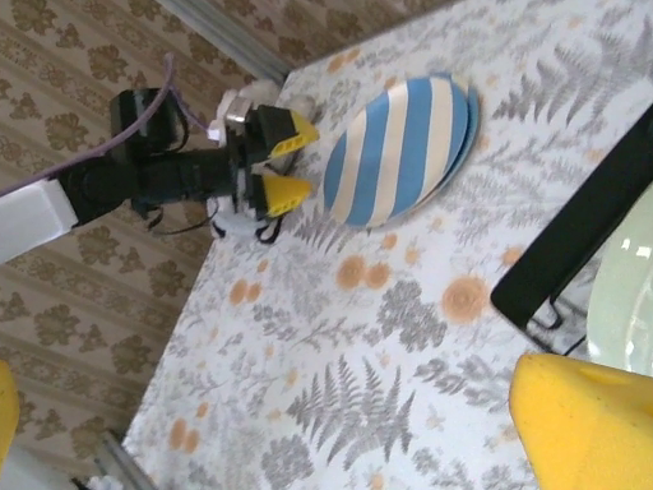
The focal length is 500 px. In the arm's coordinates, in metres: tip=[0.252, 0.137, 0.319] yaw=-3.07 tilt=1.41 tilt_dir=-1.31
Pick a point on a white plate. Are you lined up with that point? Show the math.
White plate: at (626, 294)
Where the gripper would land if lowered straight down: below the image
Gap right in the image ≈ 0.045 m
Gap up in the image ≈ 0.070 m
Image right, in the arm's axes = (cos(yaw), sin(yaw)) = (cos(-3.07), sin(-3.07)) = (-0.997, -0.072)
Image up, in the arm's axes = (-sin(yaw), cos(yaw)) = (0.072, -0.997)
Move = gap right × image right + gap up × image up = 0.045 × (-0.997, -0.072) + 0.070 × (0.072, -0.997) = (-0.040, -0.073) m
Target = tip + move = (0.252, 0.137) + (-0.040, -0.073) = (0.212, 0.064) m
Distance to move = √((-0.040)² + (-0.073)²) = 0.083 m
Lined up (within 0.02 m)? 0.083 ≥ 0.02, so no
